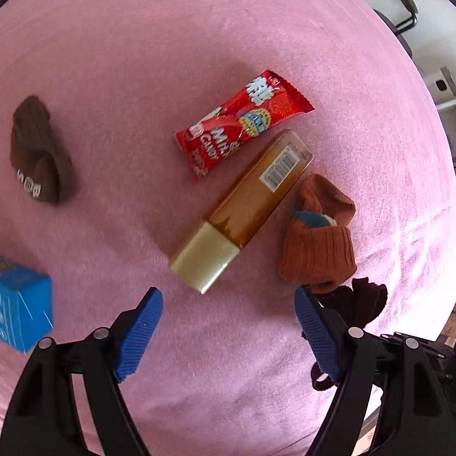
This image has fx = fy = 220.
Would the amber bottle make it through a 1 cm-wide passage?
Answer:
No
How far from the camera would you say the candy wrapper is in cm?
Answer:
~12.3 cm
How far is the pink fleece-like cover at pixel x=193, y=52 to the candy wrapper at pixel x=240, y=122 in cm?
Answer:
~8.8 cm
How far does the camera sit from the amber bottle in cm?
Answer:
~12.2 cm
Checking: how far is the pink fleece-like cover from my camera right now in cm?
Answer:
~12.9 cm
